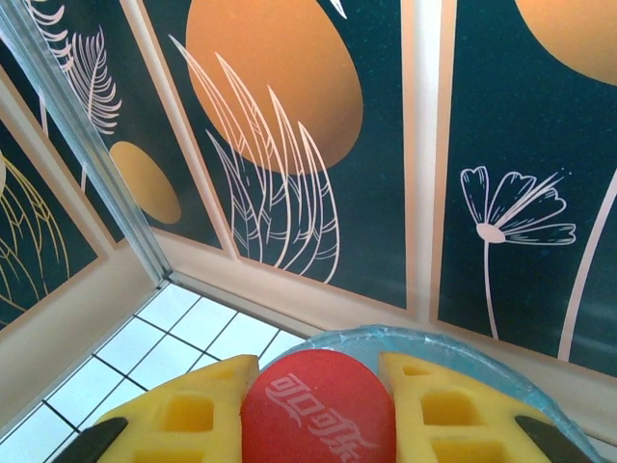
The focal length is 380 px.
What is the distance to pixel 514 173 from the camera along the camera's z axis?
1.087 feet

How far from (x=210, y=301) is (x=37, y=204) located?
1.145 feet

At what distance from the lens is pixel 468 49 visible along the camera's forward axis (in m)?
0.291

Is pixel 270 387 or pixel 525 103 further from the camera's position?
pixel 525 103

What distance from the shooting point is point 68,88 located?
2.047ft

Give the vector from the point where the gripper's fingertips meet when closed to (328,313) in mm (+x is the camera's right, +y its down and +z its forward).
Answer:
(32, 99, 555)

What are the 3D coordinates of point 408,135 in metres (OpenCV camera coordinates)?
(0.095, -0.095, 0.363)

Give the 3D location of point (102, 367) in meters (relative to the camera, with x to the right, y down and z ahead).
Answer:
(-0.373, 0.238, 0.685)

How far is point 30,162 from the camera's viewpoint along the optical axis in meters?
0.628

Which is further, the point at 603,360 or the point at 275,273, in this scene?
the point at 275,273

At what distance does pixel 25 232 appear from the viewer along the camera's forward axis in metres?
0.647

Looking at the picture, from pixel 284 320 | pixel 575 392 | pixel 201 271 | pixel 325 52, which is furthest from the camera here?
pixel 201 271

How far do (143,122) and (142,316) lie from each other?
1.285 feet

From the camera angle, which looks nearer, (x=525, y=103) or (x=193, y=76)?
(x=525, y=103)

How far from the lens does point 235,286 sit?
2.538 feet

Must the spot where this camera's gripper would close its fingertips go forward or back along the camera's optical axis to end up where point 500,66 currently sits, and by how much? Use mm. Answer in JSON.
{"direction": "forward", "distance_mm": 193}

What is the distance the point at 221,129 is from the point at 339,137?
0.582ft

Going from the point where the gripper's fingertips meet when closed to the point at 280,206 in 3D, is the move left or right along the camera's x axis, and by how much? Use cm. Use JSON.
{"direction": "left", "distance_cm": 4.2}

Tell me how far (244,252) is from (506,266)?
0.417 meters

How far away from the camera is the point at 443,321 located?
503 mm

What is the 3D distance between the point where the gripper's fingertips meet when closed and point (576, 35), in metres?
0.291

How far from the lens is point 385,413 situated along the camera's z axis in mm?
74

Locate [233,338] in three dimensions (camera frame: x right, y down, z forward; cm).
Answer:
(-13.4, 18.4, 68.4)

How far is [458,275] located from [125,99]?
0.530 m

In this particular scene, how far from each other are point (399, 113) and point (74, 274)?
2.247ft

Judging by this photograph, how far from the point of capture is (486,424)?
6.8cm

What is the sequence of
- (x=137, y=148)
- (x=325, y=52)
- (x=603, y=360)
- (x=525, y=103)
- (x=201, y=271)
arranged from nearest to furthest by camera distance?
1. (x=525, y=103)
2. (x=325, y=52)
3. (x=603, y=360)
4. (x=137, y=148)
5. (x=201, y=271)
